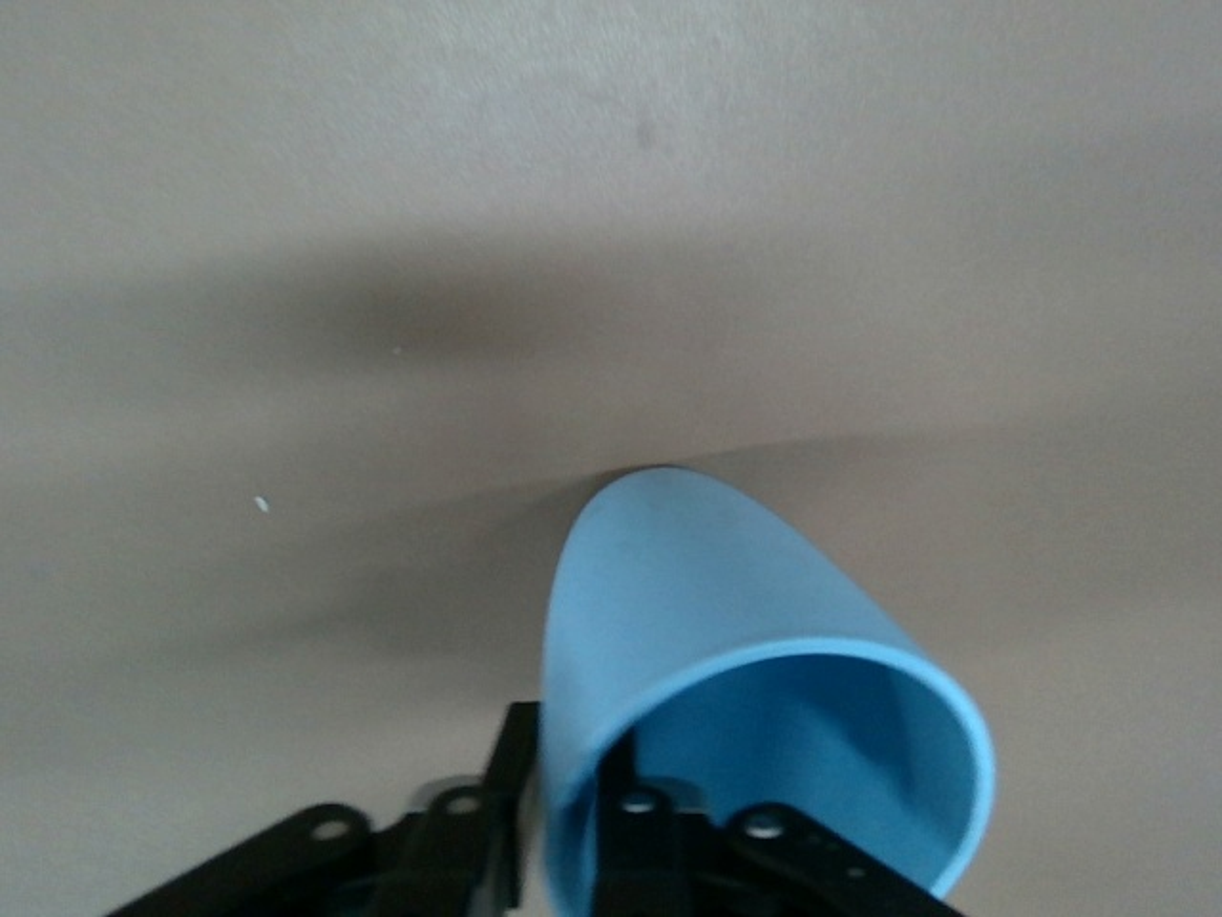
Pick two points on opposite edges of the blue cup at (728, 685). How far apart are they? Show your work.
Actual size ≈ 7.6 cm
Edge pixels: (542, 696), (946, 673)
Apparent size = √((946 - 542)² + (696 - 673)²) = 405 px
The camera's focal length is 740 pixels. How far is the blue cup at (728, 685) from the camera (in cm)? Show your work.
Depth = focal length × actual size / apparent size = 740 × 7.6 / 405 = 13.9 cm
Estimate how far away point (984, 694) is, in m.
0.26
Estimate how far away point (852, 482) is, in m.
0.22
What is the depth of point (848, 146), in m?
0.18
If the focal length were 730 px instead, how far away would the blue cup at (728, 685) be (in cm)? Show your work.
Depth = focal length × actual size / apparent size = 730 × 7.6 / 405 = 13.7 cm
